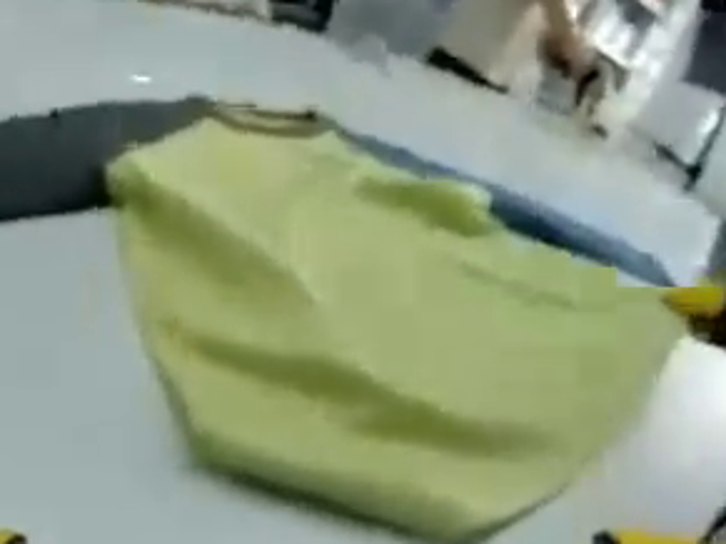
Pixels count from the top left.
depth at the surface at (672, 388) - 36.1 cm
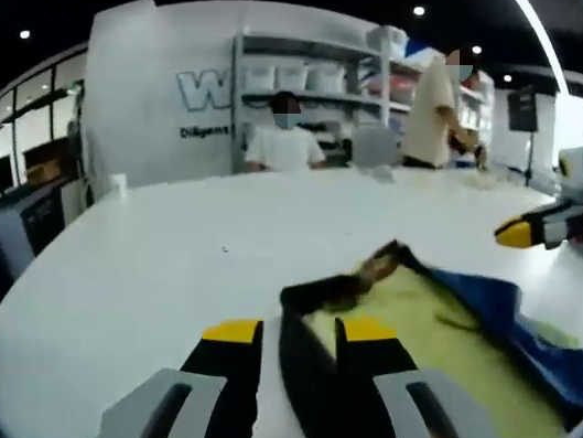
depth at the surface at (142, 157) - 207.9 cm
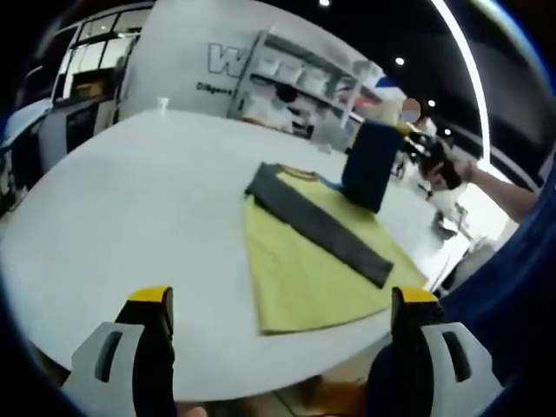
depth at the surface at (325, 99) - 216.2 cm
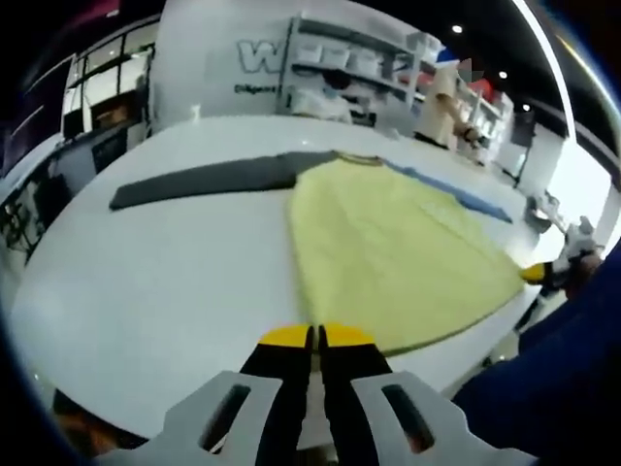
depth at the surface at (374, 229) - 23.9 cm
